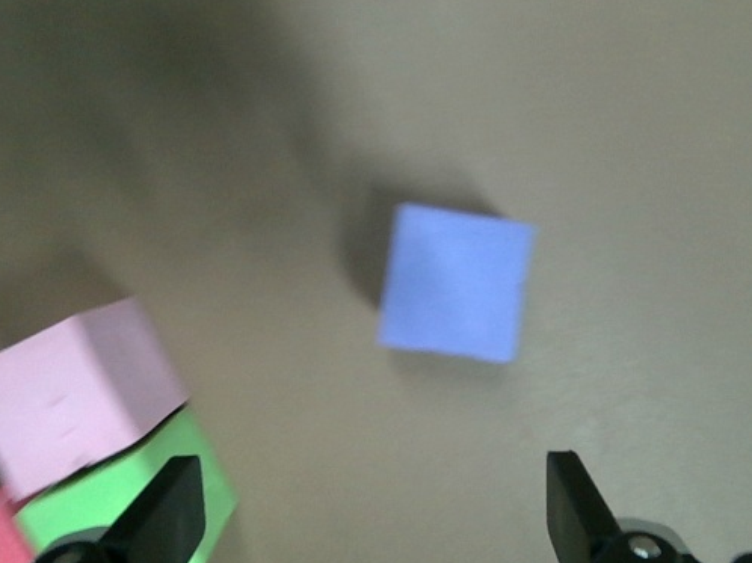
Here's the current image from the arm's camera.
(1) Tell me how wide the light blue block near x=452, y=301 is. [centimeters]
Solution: 6.0 centimeters.
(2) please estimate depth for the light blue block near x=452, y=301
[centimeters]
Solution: 25.4 centimeters.
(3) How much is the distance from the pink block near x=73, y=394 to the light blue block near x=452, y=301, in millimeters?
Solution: 171 millimeters.
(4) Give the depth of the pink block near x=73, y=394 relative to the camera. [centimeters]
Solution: 25.4 centimeters.
